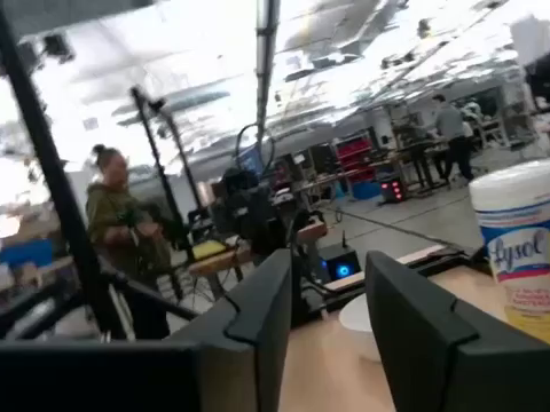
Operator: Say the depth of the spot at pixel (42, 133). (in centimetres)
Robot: The camera is 73.6 cm from the spot at pixel (42, 133).
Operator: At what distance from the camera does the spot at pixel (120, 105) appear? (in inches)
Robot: Its depth is about 195.8 in.
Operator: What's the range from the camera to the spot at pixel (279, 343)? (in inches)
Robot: The depth is 3.2 in.
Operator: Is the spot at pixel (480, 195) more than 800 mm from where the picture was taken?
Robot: Nope.
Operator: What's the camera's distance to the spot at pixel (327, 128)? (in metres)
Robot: Approximately 5.812 m.
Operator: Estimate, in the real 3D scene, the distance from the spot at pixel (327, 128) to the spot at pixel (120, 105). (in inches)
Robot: approx 116.8 in
